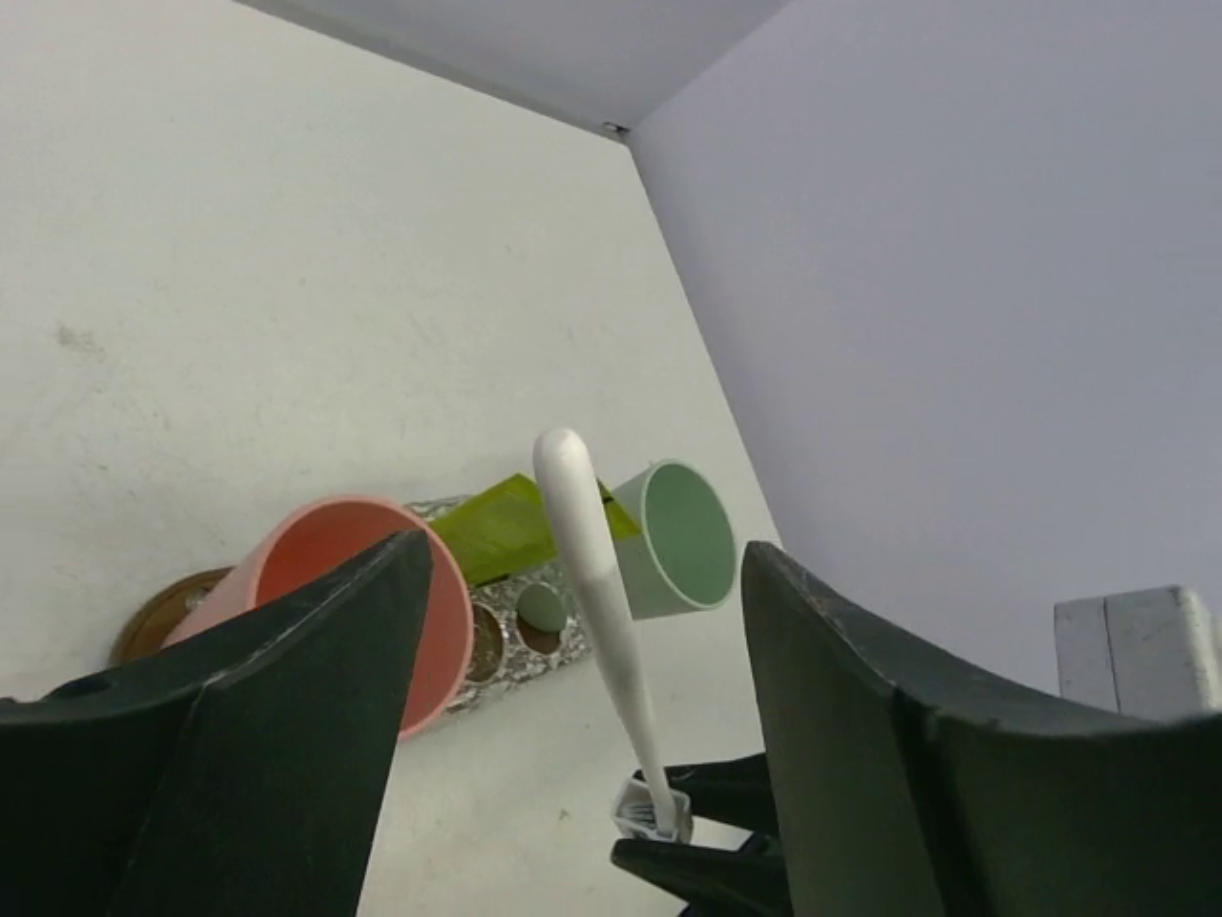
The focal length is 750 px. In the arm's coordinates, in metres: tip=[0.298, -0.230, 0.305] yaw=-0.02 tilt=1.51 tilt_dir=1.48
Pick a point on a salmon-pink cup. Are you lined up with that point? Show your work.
Salmon-pink cup: at (329, 530)
Spot straight below the gripper: (99, 761)
Offset right in the picture ≈ 0.016 m
Offset up in the picture ≈ 0.068 m
Picture right, in the arm's axes = (cos(yaw), sin(yaw)) = (cos(-0.02), sin(-0.02)) = (1.000, -0.020)
Picture up, in the arm's axes = (-sin(yaw), cos(yaw)) = (0.020, 1.000)
Move = offset right * picture right + offset up * picture up = 0.016 * (1.000, -0.020) + 0.068 * (0.020, 1.000) = (0.017, 0.068) m
Goal = tip + move = (0.298, -0.230) + (0.017, 0.068) = (0.315, -0.162) m
Length of the move = sqrt(0.017^2 + 0.068^2) = 0.070 m
Lined up (within 0.02 m)? 0.070 >= 0.02, so no
